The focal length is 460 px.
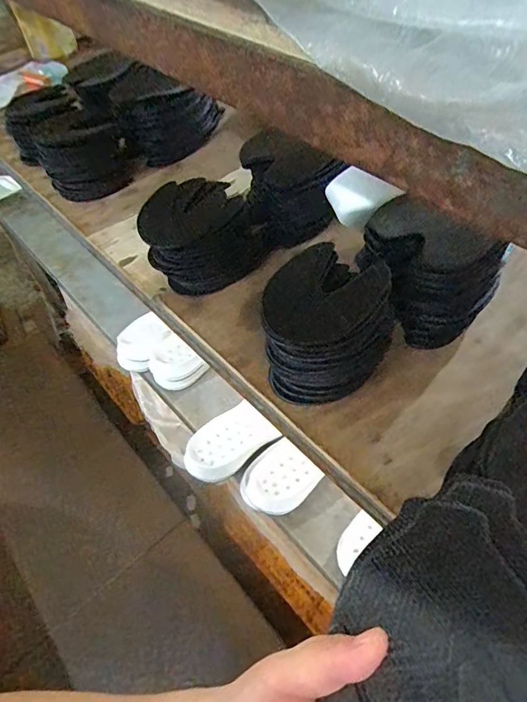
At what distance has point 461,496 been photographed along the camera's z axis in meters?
0.26

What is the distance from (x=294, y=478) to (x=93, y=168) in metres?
0.57

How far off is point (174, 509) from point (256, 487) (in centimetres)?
72.8

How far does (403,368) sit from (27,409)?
184.4 centimetres

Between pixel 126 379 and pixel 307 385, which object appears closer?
pixel 307 385

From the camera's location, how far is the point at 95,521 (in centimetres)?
143.1

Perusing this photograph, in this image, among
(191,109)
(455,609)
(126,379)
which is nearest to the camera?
(455,609)

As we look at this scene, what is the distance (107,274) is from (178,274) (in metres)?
0.72

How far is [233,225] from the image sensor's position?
479 mm

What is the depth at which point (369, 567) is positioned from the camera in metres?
0.23

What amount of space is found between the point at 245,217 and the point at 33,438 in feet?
5.20

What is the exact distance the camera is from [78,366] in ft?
6.96

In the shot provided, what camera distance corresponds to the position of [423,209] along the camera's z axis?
0.40 m

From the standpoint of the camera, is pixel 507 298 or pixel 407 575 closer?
pixel 407 575

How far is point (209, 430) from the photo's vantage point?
77.8 cm

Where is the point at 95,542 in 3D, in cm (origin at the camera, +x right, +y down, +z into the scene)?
(-51.0, 57.9, 138.2)

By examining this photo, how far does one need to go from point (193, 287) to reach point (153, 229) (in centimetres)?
8.0

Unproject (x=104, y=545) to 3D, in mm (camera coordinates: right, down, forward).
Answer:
(-475, 580, 1362)

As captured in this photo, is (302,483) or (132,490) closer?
(302,483)

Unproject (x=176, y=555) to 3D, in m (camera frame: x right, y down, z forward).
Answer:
(-0.247, 0.578, 1.292)

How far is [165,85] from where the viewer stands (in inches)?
24.83

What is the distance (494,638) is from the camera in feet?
0.65

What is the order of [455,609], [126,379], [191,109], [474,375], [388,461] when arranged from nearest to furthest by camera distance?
[455,609], [388,461], [474,375], [191,109], [126,379]
